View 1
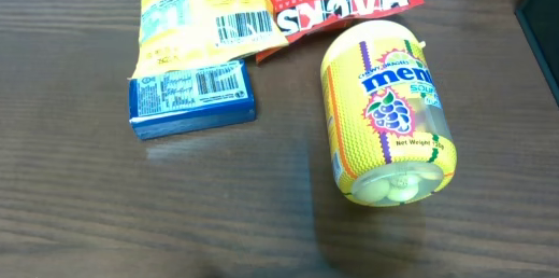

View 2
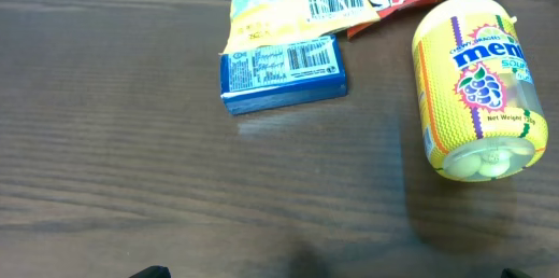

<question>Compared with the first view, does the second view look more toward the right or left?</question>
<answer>left</answer>
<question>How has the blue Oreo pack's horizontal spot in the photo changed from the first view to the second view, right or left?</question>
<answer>right</answer>
